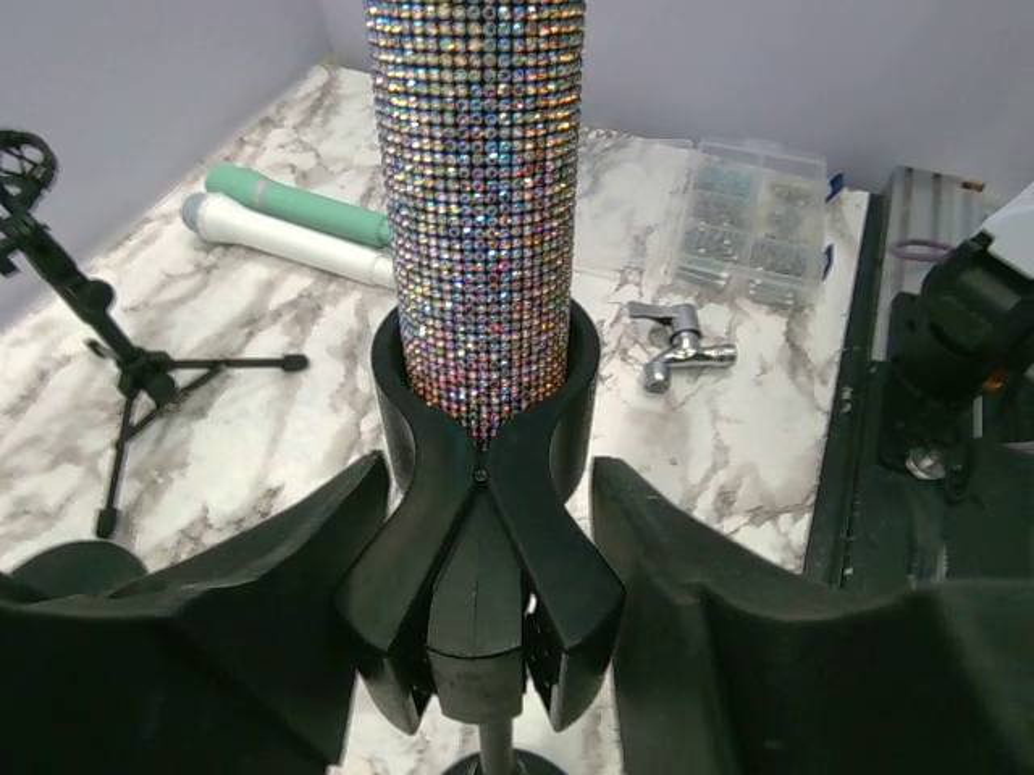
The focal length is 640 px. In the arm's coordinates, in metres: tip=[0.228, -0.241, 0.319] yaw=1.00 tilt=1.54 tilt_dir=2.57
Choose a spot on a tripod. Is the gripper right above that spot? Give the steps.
Tripod: pixel (113, 343)
Where the gripper would land: (494, 474)
Gap right in the image ≈ -0.284 m
Gap up in the image ≈ 0.226 m
Image right, in the arm's axes = (cos(yaw), sin(yaw)) = (cos(1.00), sin(1.00)) = (0.540, 0.841)
Image up, in the arm's axes = (-sin(yaw), cos(yaw)) = (-0.841, 0.540)
Move = gap right × image right + gap up × image up = -0.284 × (0.540, 0.841) + 0.226 × (-0.841, 0.540) = (-0.343, -0.117) m
Goal = tip + move = (0.228, -0.241) + (-0.343, -0.117) = (-0.115, -0.358) m
Length of the move = √((-0.343)² + (-0.117)²) = 0.362 m
Lined up (within 0.02 m)? 0.362 ≥ 0.02, so no
